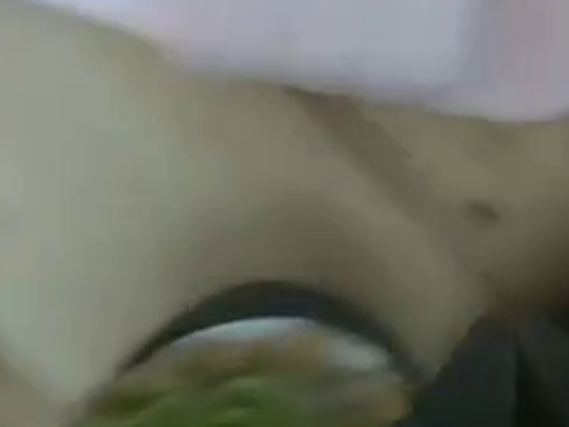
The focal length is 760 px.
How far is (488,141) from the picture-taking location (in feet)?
0.820

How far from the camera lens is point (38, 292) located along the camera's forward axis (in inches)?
10.72

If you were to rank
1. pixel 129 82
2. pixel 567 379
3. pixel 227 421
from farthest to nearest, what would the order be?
pixel 129 82 > pixel 227 421 > pixel 567 379

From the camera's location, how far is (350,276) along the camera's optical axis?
0.870 ft

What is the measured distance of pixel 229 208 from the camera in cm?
26.1

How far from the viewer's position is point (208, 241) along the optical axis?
0.264 meters

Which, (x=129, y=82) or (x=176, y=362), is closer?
(x=176, y=362)

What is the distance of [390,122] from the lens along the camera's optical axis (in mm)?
250

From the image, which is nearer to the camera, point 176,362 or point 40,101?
point 176,362

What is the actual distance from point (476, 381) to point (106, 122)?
0.648 ft

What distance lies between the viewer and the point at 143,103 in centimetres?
25.3

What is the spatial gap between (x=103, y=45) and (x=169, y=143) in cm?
3.5

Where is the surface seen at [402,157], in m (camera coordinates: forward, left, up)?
(0.253, -0.040, 0.019)

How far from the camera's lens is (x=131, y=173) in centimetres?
26.0

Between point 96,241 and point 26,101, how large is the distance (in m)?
0.049

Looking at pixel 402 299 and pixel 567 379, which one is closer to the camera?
pixel 567 379

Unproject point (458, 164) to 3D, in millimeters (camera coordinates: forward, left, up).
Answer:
(253, -59, 17)

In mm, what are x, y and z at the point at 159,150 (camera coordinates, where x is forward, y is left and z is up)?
(257, 39, 20)

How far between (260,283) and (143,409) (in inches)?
2.64

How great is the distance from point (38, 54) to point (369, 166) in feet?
0.353

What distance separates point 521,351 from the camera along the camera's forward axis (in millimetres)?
88

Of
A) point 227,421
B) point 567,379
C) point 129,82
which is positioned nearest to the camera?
point 567,379

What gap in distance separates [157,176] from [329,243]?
0.060 metres
